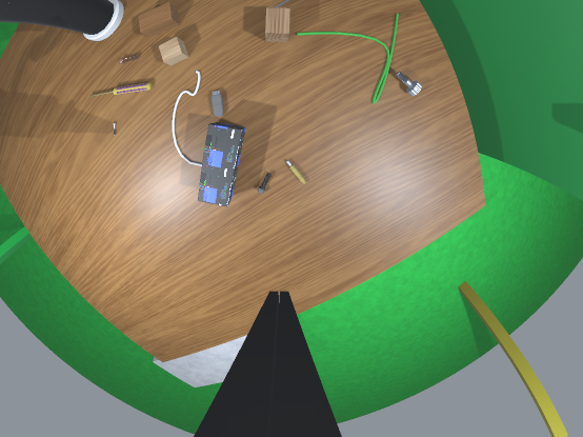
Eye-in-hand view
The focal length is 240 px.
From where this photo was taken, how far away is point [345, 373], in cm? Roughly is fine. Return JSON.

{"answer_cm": 201}

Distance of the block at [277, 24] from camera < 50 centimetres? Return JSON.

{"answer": true}

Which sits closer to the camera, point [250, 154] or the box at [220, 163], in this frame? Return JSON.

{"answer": "box at [220, 163]"}

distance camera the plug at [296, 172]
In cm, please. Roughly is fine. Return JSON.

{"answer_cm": 39}

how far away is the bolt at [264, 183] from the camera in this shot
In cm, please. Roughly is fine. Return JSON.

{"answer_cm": 39}

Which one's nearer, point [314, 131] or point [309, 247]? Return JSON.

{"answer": "point [314, 131]"}

